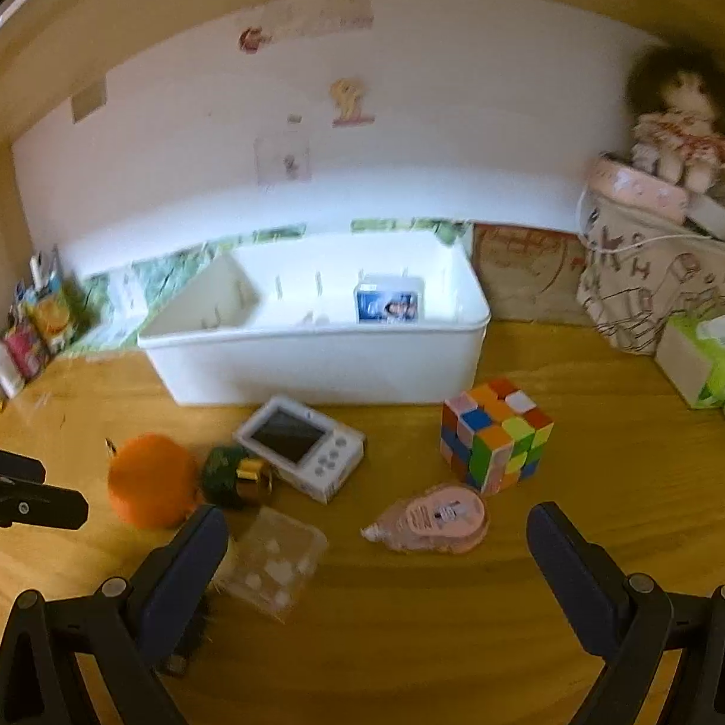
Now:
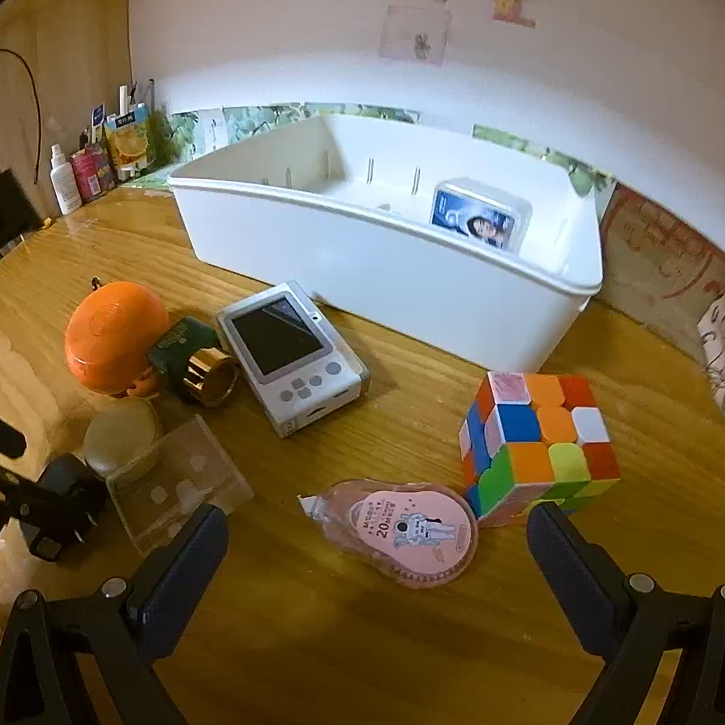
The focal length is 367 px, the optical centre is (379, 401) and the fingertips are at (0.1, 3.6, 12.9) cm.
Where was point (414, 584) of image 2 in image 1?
[464, 546]
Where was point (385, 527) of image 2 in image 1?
[428, 520]
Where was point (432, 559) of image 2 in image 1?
[467, 525]
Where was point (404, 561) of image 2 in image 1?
[451, 534]
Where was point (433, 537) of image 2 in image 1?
[459, 512]
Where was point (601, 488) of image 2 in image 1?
[545, 434]
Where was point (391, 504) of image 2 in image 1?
[423, 506]
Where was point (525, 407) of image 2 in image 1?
[476, 409]
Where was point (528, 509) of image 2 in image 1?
[508, 469]
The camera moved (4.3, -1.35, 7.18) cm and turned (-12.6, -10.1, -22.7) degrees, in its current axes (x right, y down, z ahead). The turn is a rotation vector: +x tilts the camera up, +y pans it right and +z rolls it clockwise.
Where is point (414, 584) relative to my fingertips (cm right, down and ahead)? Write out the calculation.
Match in image 1: (464, 546)
Lens distortion: noticeable, but triangulation still works here
Corrected for the turn = (464, 546) rotated by (12.6, 10.1, 22.7) degrees = (479, 498)
Shift in y = 498 - 584 = -86 px
Pixels from centre = 498 - 401 = 97 px
Depth = (focal length × move down - pixels from centre × move ahead) / shift = (367 × (-1.35) - 97 × 7.18) / (-86) = (-495.45 - 696.46) / (-86) = -1191.91 / (-86) = 13.9 cm
Right of the camera ≈ 1.4 cm
Down from the camera ≈ 7.7 cm
Offset = (right, down, depth) - fingertips = (1.4, 7.7, 13.9) - (0.1, 3.6, 12.9) = (1.3, 4.1, 1.0) cm
Is that point where the fingertips would close? no
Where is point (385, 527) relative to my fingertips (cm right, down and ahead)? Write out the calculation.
Match in image 1: (428, 520)
Lens distortion: small
Corrected for the turn = (428, 520) rotated by (12.6, 10.1, 22.7) degrees = (456, 461)
Shift in x = 456 - 385 = 71 px
Pixels from centre = 456 - 379 = 77 px
Depth = (focal length × move right - pixels from centre × move ahead) / shift = (367 × 4.3 - 77 × 7.18) / 71 = (1578.1 - 552.86) / 71 = 1025.24 / 71 = 14.4 cm
Right of the camera ≈ 0.2 cm
Down from the camera ≈ 5.2 cm
Offset = (right, down, depth) - fingertips = (0.2, 5.2, 14.4) - (0.1, 3.6, 12.9) = (0.1, 1.6, 1.5) cm
Is that point where the fingertips would close? no
